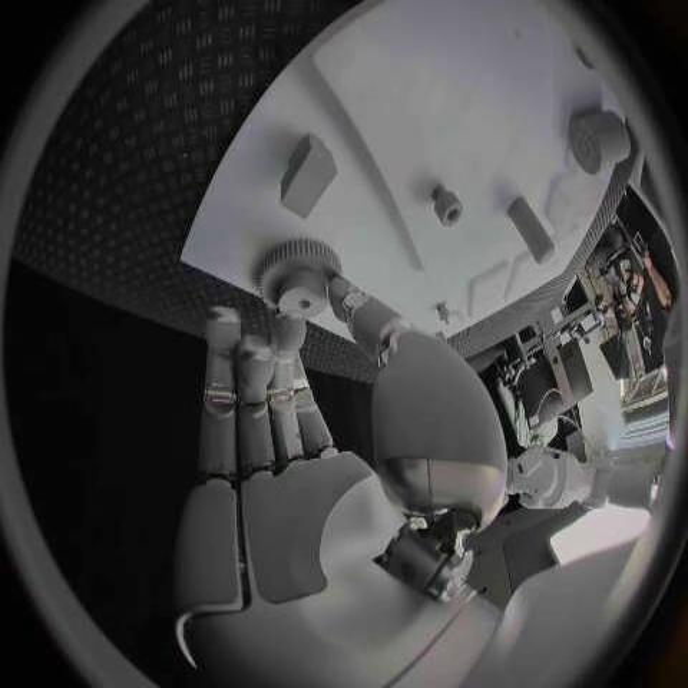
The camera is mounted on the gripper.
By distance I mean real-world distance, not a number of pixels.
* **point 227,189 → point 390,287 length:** 0.143 m
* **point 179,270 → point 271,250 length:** 0.070 m
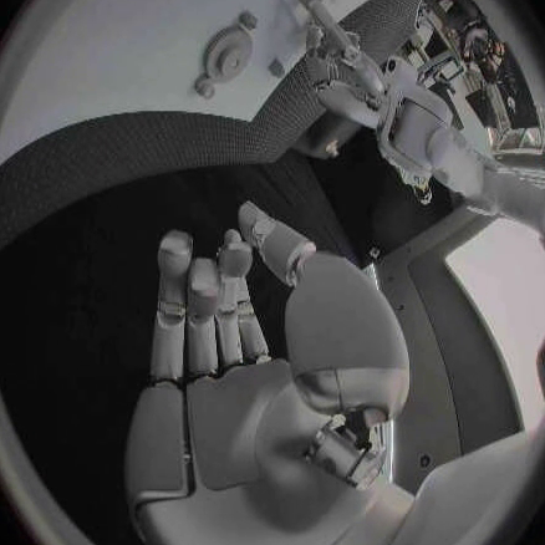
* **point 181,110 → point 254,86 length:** 0.127 m
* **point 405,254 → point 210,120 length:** 3.079 m
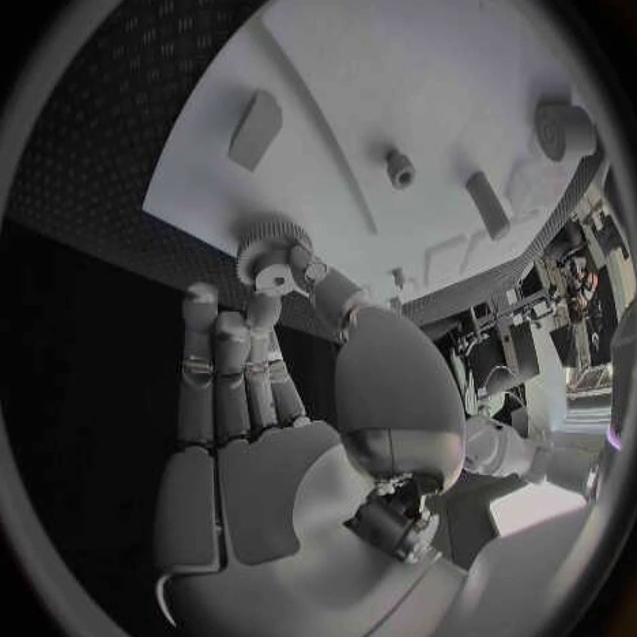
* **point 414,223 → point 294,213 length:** 0.093 m
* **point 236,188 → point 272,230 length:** 0.033 m
